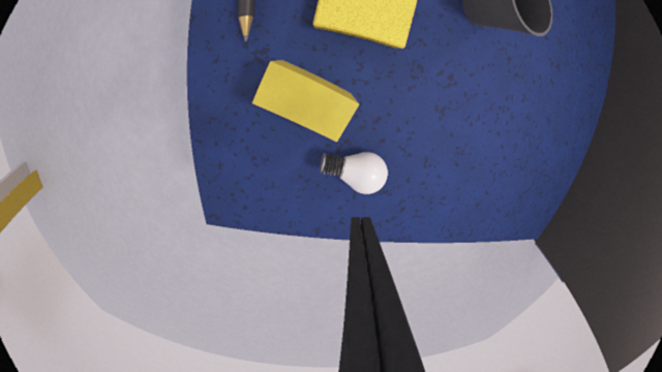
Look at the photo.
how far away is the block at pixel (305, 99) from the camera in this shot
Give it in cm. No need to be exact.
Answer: 19 centimetres
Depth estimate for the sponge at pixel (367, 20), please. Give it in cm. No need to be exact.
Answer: 18 centimetres
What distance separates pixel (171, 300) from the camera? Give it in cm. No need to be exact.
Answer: 177 centimetres
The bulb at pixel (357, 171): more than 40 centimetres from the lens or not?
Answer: no
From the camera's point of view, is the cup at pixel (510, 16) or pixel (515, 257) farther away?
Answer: pixel (515, 257)
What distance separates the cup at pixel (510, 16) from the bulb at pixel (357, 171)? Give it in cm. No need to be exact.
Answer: 24 centimetres
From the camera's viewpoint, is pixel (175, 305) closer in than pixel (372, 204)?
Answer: no
